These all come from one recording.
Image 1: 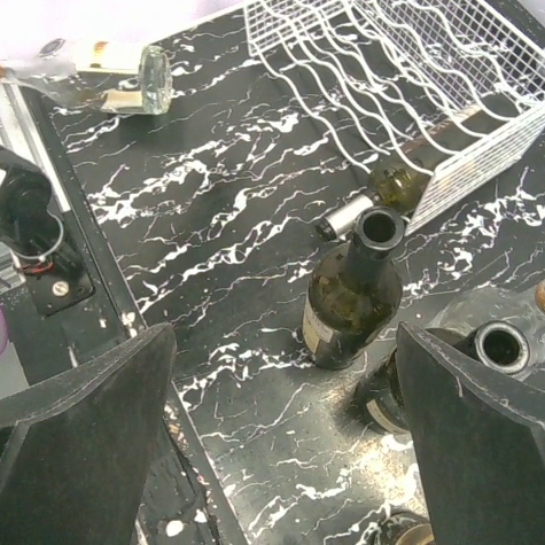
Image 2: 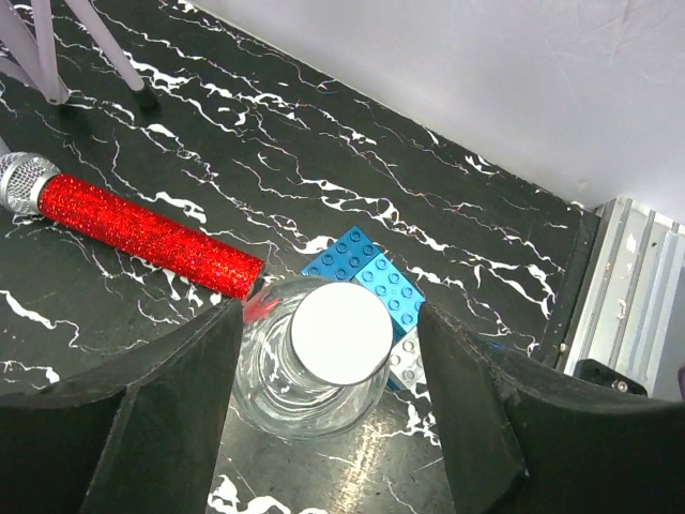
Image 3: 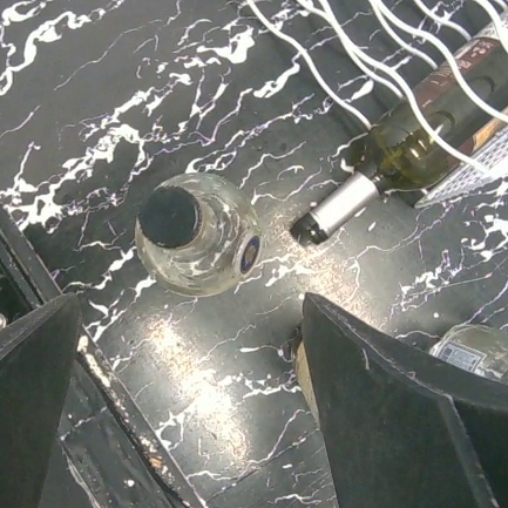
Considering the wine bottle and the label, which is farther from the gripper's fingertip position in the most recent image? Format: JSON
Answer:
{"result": "wine bottle"}
